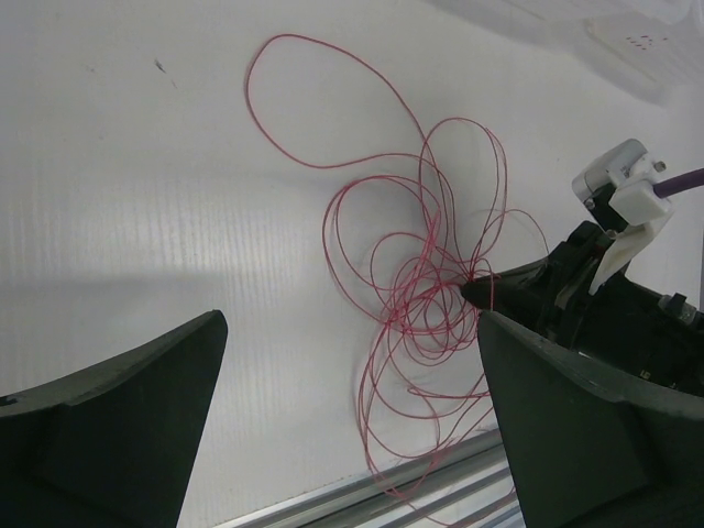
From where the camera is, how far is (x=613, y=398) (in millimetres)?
75

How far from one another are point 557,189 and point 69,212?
0.430m

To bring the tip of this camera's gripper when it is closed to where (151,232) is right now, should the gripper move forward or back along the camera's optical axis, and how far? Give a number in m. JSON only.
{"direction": "forward", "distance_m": 0.087}

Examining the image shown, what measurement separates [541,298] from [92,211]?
10.84 inches

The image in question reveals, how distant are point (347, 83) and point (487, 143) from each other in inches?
5.97

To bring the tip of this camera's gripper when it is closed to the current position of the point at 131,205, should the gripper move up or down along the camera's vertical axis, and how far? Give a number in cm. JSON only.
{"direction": "up", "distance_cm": 5.2}

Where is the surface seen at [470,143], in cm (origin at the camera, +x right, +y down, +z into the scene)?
(10.0, -11.0, 37.2)

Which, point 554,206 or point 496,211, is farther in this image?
point 554,206

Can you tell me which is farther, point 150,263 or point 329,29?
point 329,29

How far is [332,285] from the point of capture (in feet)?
0.994

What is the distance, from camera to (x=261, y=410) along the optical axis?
0.279m

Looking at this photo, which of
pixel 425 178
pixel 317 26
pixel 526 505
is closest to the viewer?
pixel 526 505

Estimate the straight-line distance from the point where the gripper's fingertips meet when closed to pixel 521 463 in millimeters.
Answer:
68

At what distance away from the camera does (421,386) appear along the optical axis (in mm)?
357

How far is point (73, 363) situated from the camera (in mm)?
219

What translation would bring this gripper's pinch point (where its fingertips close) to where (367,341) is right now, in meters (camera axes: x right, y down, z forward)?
(0.012, 0.036, 0.174)

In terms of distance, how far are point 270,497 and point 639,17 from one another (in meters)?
0.452

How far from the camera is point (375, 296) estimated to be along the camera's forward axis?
1.066ft

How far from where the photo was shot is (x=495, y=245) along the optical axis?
39.9cm

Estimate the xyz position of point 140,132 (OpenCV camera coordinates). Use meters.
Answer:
(-0.115, -0.074, 0.230)

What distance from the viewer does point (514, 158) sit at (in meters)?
0.407

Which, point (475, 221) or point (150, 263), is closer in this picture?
point (150, 263)

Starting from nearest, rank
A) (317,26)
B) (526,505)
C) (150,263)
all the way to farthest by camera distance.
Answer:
(526,505)
(150,263)
(317,26)

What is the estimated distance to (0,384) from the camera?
20.4 centimetres

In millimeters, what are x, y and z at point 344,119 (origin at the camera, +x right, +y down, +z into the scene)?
(-7, -105, 300)

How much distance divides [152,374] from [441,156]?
30.6 centimetres

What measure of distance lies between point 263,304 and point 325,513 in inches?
6.46
